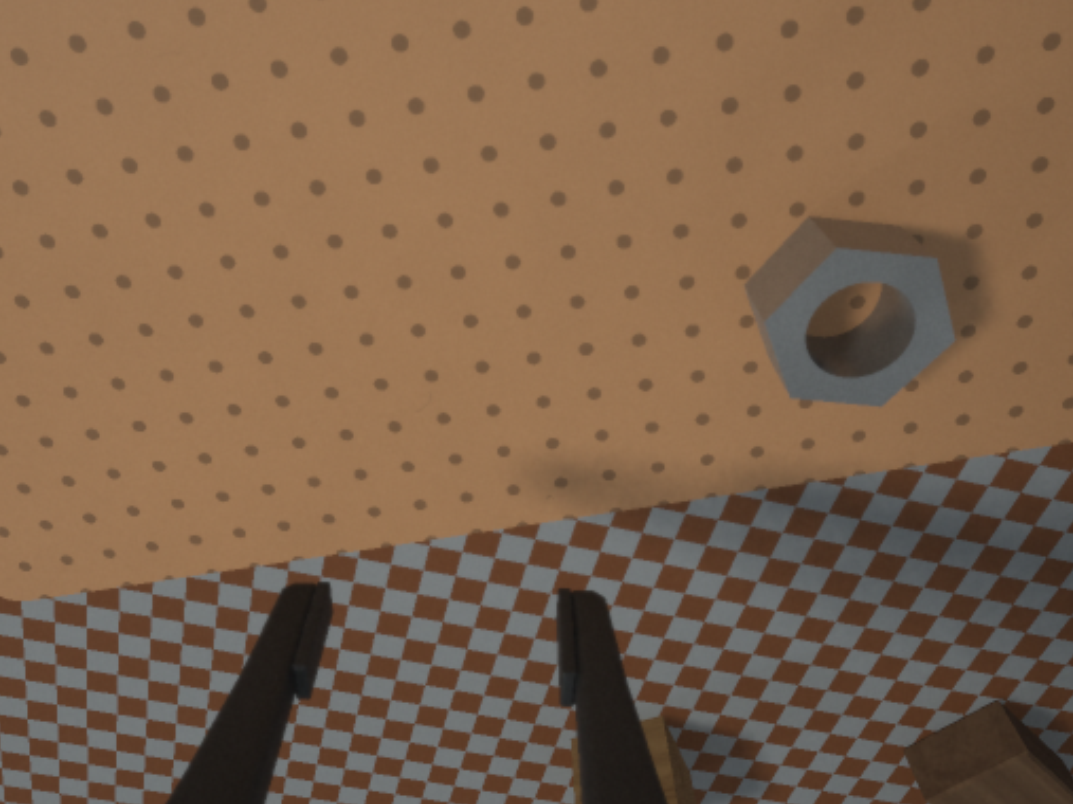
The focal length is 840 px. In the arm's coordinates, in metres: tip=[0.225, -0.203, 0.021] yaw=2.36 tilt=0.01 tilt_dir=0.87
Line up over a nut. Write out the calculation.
Nut: pixel (870, 343)
Going straight down, the gripper lands at: (461, 438)
Offset right in the picture ≈ 0.084 m
Offset up in the picture ≈ 0.032 m
Picture right, in the arm's axes = (cos(yaw), sin(yaw)) = (cos(2.36), sin(2.36)) = (-0.710, 0.704)
Picture up, in the arm's axes = (-sin(yaw), cos(yaw)) = (-0.704, -0.710)
Move = offset right × picture right + offset up × picture up = 0.084 × (-0.710, 0.704) + 0.032 × (-0.704, -0.710) = (-0.082, 0.036) m
Goal = tip + move = (0.225, -0.203) + (-0.082, 0.036) = (0.143, -0.167) m
Length of the move = √((-0.082)² + 0.036²) = 0.090 m
Lined up before moving (within 0.02 m)? 0.090 ≥ 0.02, so no
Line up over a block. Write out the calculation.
Block: pixel (995, 779)
Going straight down, the gripper lands at: (461, 438)
Offset right in the picture ≈ 0.143 m
Offset up in the picture ≈ -0.095 m
Picture right, in the arm's axes = (cos(yaw), sin(yaw)) = (cos(2.36), sin(2.36)) = (-0.710, 0.704)
Picture up, in the arm's axes = (-sin(yaw), cos(yaw)) = (-0.704, -0.710)
Move = offset right × picture right + offset up × picture up = 0.143 × (-0.710, 0.704) + (-0.095) × (-0.704, -0.710) = (-0.035, 0.168) m
Goal = tip + move = (0.225, -0.203) + (-0.035, 0.168) = (0.190, -0.035) m
Length of the move = √((-0.035)² + 0.168²) = 0.172 m
Lined up before moving (within 0.02 m)? 0.172 ≥ 0.02, so no
